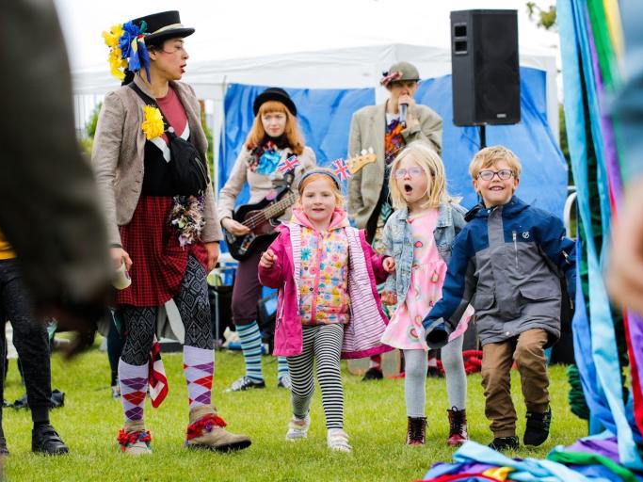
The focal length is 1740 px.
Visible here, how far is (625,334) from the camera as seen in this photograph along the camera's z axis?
19.1 ft

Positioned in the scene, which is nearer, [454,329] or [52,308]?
[52,308]

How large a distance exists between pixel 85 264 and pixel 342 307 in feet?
22.6

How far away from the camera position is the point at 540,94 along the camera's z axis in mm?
18610

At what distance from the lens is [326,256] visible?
914 centimetres

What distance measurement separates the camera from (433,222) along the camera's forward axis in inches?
365

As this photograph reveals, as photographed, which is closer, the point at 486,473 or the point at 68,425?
the point at 486,473

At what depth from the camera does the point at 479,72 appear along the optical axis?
568 inches

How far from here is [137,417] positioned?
8576 millimetres

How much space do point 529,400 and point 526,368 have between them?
231 mm

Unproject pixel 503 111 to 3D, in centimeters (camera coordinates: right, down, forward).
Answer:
(151, -108, 1447)

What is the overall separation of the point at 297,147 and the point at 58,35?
410 inches

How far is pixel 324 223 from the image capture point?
937 cm

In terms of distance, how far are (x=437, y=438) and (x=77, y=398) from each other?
4279mm

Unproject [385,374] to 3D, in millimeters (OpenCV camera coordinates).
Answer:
(509, 1060, 13837)

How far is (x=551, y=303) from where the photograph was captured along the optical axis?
8349mm

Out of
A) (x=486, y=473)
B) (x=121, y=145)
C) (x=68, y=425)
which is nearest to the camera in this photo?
(x=486, y=473)

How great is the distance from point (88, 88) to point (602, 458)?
1312 centimetres

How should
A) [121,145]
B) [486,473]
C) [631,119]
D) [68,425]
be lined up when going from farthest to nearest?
1. [68,425]
2. [121,145]
3. [486,473]
4. [631,119]

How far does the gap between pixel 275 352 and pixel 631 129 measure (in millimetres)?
6887

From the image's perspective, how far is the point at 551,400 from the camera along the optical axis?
11.3 m

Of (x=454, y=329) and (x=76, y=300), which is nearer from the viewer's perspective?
(x=76, y=300)

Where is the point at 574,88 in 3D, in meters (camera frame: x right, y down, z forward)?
(0.88, -0.53, 6.04)
